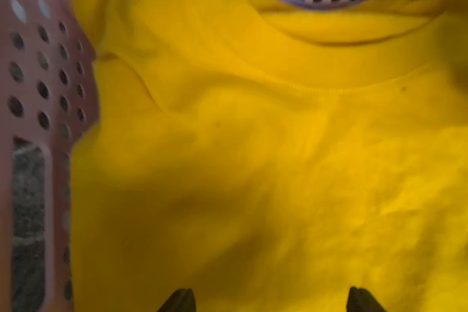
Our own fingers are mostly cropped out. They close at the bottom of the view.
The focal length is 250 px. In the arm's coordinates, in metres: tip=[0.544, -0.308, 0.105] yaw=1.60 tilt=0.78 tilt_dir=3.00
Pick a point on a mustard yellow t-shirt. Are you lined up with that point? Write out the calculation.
Mustard yellow t-shirt: pixel (306, 172)
Spot straight below the gripper: (261, 287)
Error right in the image ≈ 0.025 m
Error up in the image ≈ 0.053 m
Image right, in the arm's axes = (cos(yaw), sin(yaw)) = (cos(1.60), sin(1.60)) = (-0.029, 1.000)
Image up, in the arm's axes = (-sin(yaw), cos(yaw)) = (-1.000, -0.029)
Move = error right * image right + error up * image up = 0.025 * (-0.029, 1.000) + 0.053 * (-1.000, -0.029) = (-0.054, 0.023) m
New position = tip + move = (0.544, -0.308) + (-0.054, 0.023) = (0.490, -0.285) m
Length of the move = sqrt((-0.054)^2 + 0.023^2) = 0.059 m
Lined up (within 0.02 m)? 0.059 >= 0.02, so no
